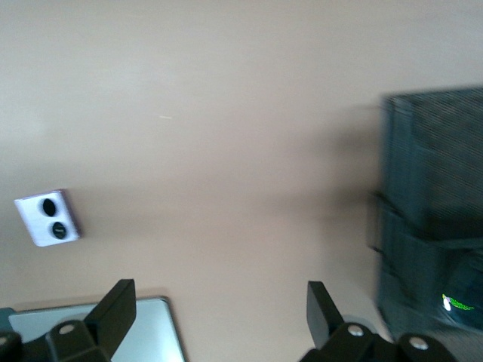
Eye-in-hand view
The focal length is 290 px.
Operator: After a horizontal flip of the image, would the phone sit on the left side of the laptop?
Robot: no
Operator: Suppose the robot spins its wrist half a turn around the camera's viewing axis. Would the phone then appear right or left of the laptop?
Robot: right
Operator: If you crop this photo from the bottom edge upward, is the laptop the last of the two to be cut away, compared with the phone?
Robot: no
